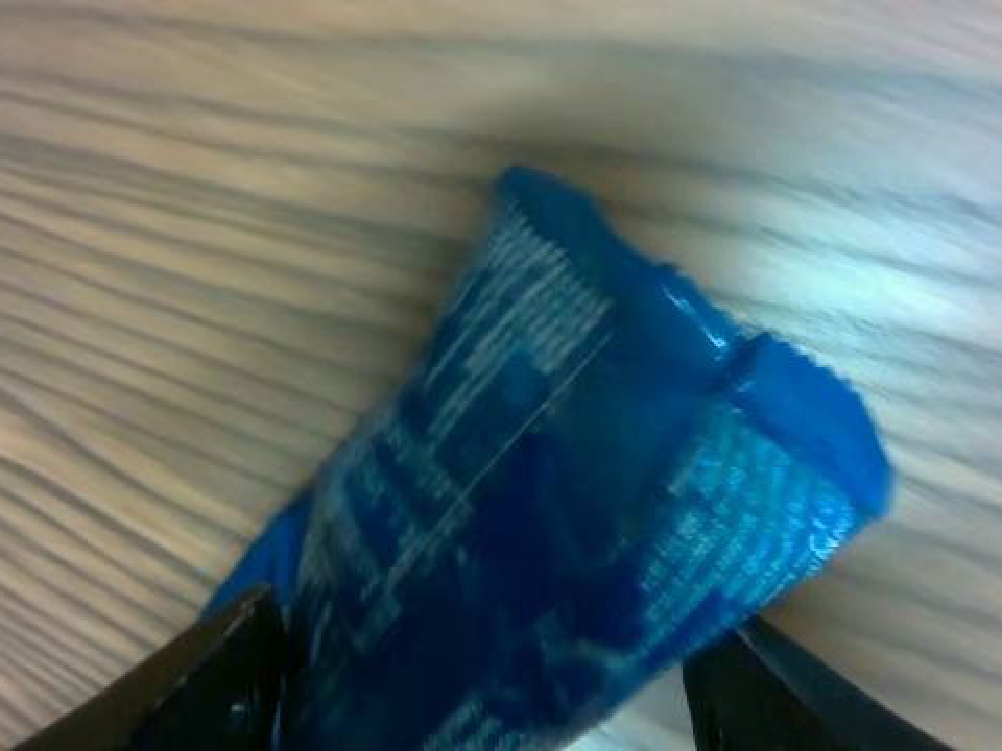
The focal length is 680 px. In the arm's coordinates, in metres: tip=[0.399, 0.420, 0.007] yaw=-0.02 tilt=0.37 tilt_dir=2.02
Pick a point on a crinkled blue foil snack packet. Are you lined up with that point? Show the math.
Crinkled blue foil snack packet: at (610, 470)
Going straight down, the gripper lands at: (481, 620)
Offset right in the picture: about 0.017 m
Offset up in the picture: about 0.028 m
Picture right, in the arm's axes = (cos(yaw), sin(yaw)) = (cos(-0.02), sin(-0.02)) = (1.000, -0.020)
Picture up, in the arm's axes = (-sin(yaw), cos(yaw)) = (0.020, 1.000)
Move = offset right * picture right + offset up * picture up = 0.017 * (1.000, -0.020) + 0.028 * (0.020, 1.000) = (0.018, 0.028) m
New position = tip + move = (0.399, 0.420) + (0.018, 0.028) = (0.417, 0.448) m
Length of the move = sqrt(0.018^2 + 0.028^2) = 0.033 m
Lined up (within 0.02 m)? 0.033 >= 0.02, so no
